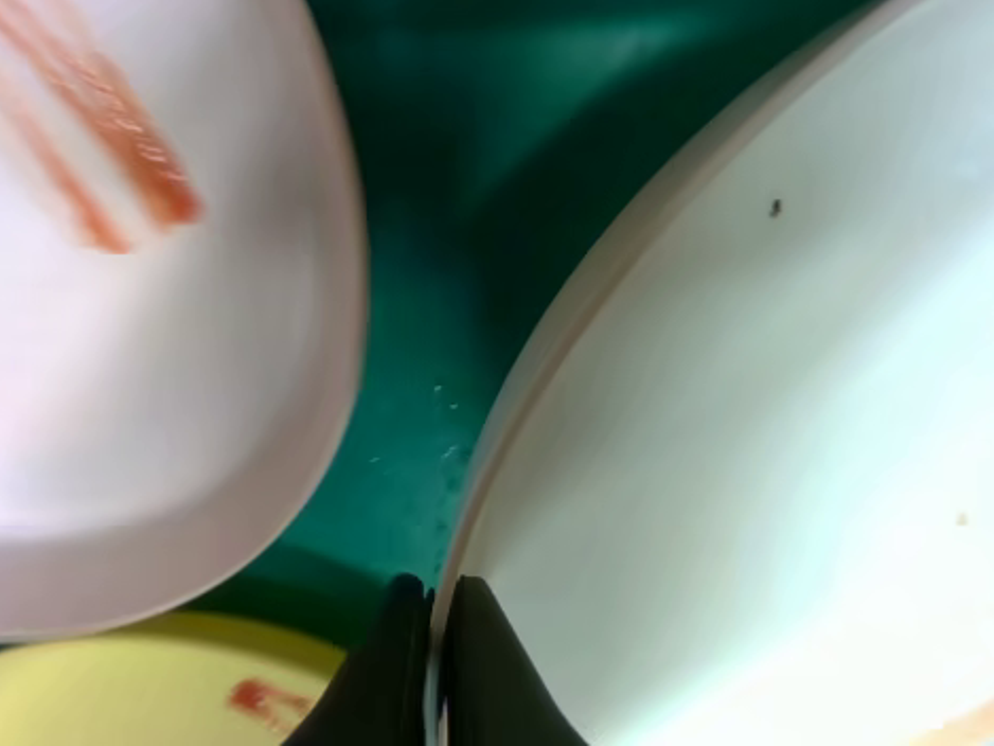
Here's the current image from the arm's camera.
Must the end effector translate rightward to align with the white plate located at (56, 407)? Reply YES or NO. NO
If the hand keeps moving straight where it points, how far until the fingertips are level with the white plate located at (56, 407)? 6.2cm
